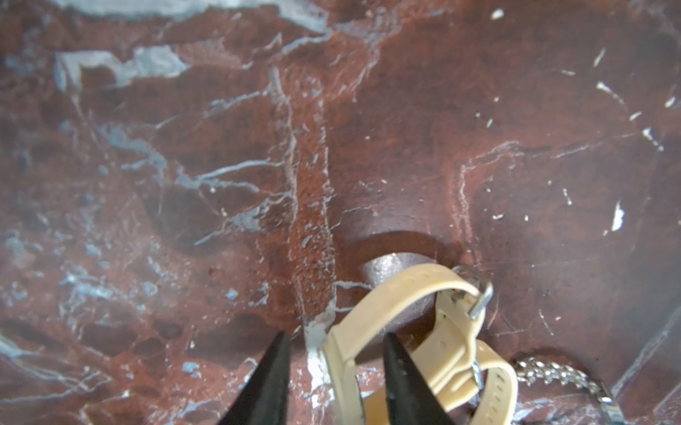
**What planar move lines the claw up with the beige watch, no forward motion, in mm? No need to be exact. Answer in JSON. Use signs: + is right and up.**
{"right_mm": 41, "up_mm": -1}

**Give me the depth of the beige watch. Use mm. No need to be exact. Answer in JSON.**
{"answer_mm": 90}

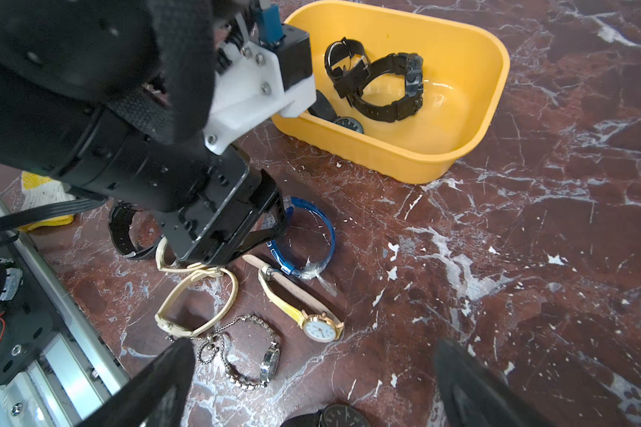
**Give me the depth of the chunky black watch located at (121,215). Use mm. No need to be exact. Answer in JSON.**
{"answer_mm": 282}

